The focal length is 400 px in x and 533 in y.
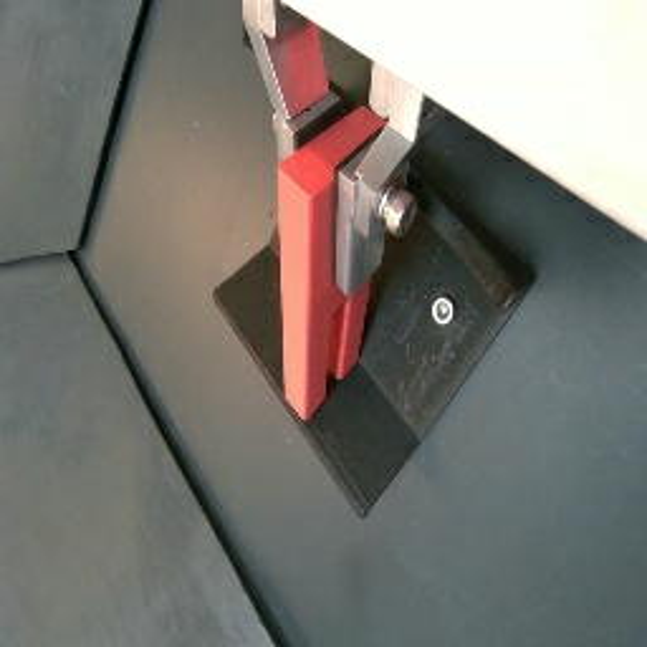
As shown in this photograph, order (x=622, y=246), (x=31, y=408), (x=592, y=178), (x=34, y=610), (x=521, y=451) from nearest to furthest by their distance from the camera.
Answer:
(x=592, y=178) < (x=622, y=246) < (x=521, y=451) < (x=34, y=610) < (x=31, y=408)

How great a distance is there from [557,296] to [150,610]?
0.909 feet

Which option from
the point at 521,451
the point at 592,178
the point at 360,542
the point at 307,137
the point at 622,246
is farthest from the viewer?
the point at 360,542

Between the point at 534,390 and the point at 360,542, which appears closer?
the point at 534,390

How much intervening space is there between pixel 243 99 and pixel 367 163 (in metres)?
0.161

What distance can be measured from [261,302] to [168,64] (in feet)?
0.528

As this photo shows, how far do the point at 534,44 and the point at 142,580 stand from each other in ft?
0.996

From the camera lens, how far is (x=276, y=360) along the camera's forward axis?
0.675 feet

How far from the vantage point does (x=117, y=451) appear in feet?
0.973

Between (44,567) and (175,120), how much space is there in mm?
251

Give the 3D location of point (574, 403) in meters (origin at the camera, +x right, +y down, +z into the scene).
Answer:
(0.109, 0.025, 0.164)

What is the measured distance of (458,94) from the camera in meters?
0.074

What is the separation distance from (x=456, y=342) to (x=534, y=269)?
0.040m

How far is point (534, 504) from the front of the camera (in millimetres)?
175

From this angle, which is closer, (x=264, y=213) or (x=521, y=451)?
(x=521, y=451)

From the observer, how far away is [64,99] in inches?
11.78

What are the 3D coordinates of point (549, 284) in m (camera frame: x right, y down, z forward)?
(0.099, -0.012, 0.166)

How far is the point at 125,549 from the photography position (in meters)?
0.273

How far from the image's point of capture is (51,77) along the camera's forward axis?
292mm

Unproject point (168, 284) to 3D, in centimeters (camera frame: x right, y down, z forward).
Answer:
(-11.2, -2.2, 29.7)

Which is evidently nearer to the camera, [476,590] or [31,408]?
[476,590]

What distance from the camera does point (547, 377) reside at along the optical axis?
0.554ft

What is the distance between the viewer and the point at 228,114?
252 millimetres
